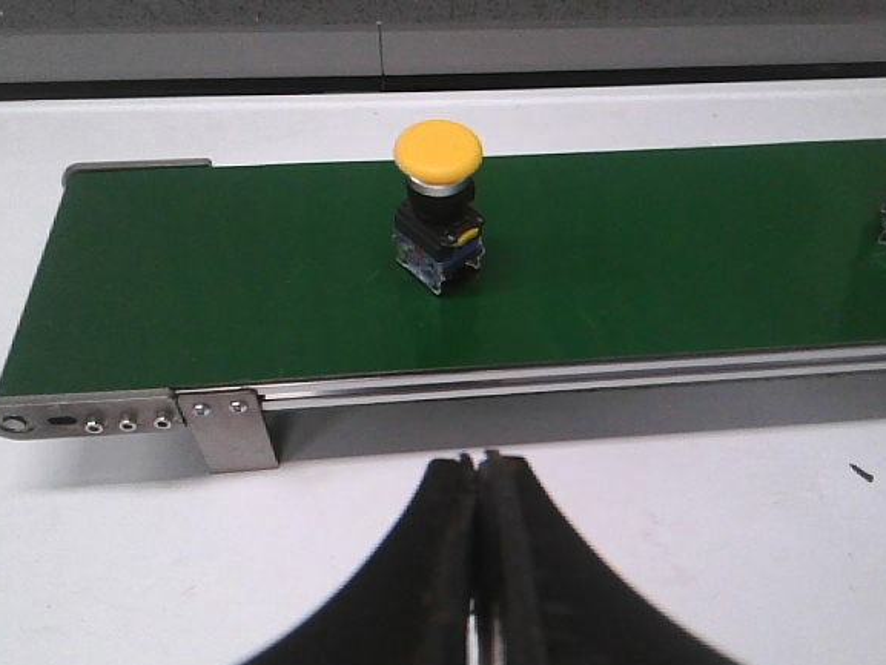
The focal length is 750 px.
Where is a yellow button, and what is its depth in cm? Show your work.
Position in the image: (438, 152)
Opposite edges: (395, 152), (481, 152)
Size in the image = 481 − 395 = 86 px
True size ≈ 3.6 cm
Depth = focal length × true size ÷ size in the image = 750 × 3.6 ÷ 86 = 31.4 cm
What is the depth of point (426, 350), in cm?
34.5
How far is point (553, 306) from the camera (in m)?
0.365
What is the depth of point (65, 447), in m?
0.385
